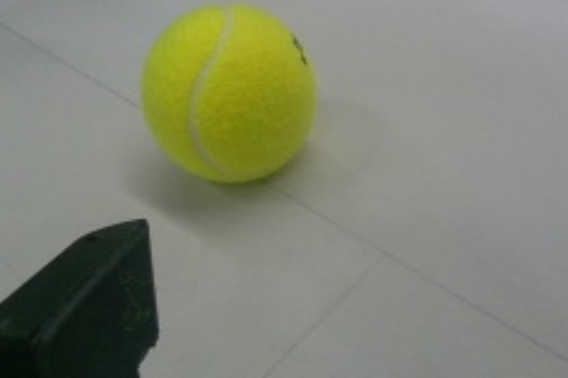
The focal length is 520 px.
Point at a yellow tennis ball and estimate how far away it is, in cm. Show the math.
Pixel: (227, 83)
Opposite edges: (228, 6), (228, 181)
Size in the image = 181 - 6 = 175 px
True size ≈ 6.2 cm
Distance from the camera = focal length · true size / size in the image = 520 · 6.2 / 175 = 18.4 cm
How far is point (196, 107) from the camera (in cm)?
17.6
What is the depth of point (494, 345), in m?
0.163
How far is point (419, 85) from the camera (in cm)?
25.8
